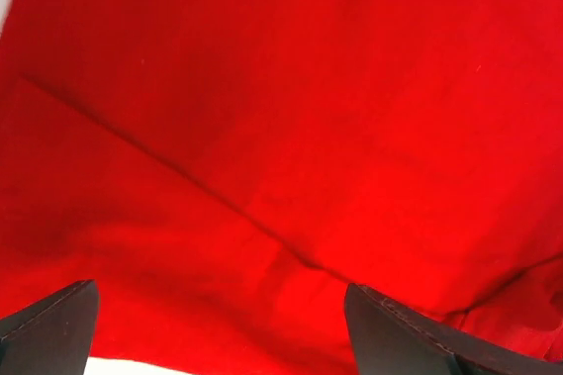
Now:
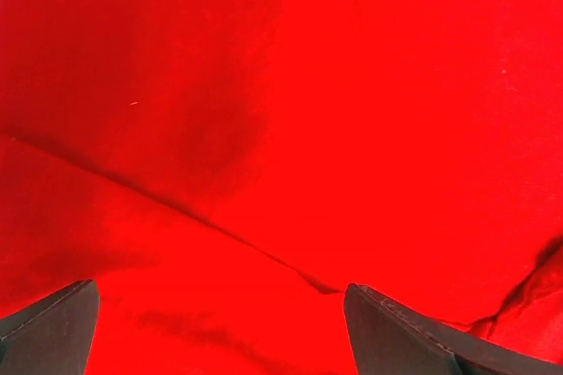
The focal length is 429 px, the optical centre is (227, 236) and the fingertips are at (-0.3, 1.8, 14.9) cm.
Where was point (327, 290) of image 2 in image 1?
[312, 265]
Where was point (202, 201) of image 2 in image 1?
[200, 165]
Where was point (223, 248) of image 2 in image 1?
[218, 214]
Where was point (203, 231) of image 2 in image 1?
[200, 194]
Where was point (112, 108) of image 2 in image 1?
[122, 65]
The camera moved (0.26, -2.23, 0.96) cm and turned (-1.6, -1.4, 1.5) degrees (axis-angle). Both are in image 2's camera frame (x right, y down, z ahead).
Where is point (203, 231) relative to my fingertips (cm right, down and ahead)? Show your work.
Same point in image 1: (200, 194)
Lens distortion: small
Corrected for the turn = (200, 194) rotated by (1.6, 1.4, -1.5) degrees = (209, 183)
Disparity in y = 183 − 231 = -48 px
Pixels from centre = 183 − 236 = -53 px
Depth = (focal length × move down − pixels from centre × move ahead) / disparity = (429 × (-2.23) − (-53) × 0.96) / (-48) = (-956.67 − (-50.88)) / (-48) = -905.79 / (-48) = 18.9 cm
Right of the camera = (x − centre x) × depth / focal length = (203 − 227) × 18.9 / 429 = -1.1 cm
Down from the camera = (y − centre y) × depth / focal length = (231 − 236) × 18.9 / 429 = -0.2 cm
From the fingertips = (right, down, depth) − fingertips = (-1.1, -0.2, 18.9) − (-0.3, 1.8, 14.9) = (-0.8, -2.0, 4.0) cm
Between the fingers? no
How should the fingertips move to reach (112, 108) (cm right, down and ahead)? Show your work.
Same point in image 1: (122, 65)
Lens distortion: small
Corrected for the turn = (122, 65) rotated by (1.6, 1.4, -1.5) degrees = (127, 55)
Disparity in y = 55 − 108 = -53 px
Pixels from centre = 55 − 236 = -181 px
Depth = (focal length × move down − pixels from centre × move ahead) / disparity = (429 × (-2.23) − (-181) × 0.96) / (-53) = (-956.67 − (-173.76)) / (-53) = -782.91 / (-53) = 14.8 cm
Right of the camera = (x − centre x) × depth / focal length = (112 − 227) × 14.8 / 429 = -4.0 cm
Down from the camera = (y − centre y) × depth / focal length = (108 − 236) × 14.8 / 429 = -4.4 cm
From the fingertips = (right, down, depth) − fingertips = (-4.0, -4.4, 14.8) − (-0.3, 1.8, 14.9) = (-3.7, -6.2, -0.1) cm
Between the fingers? no
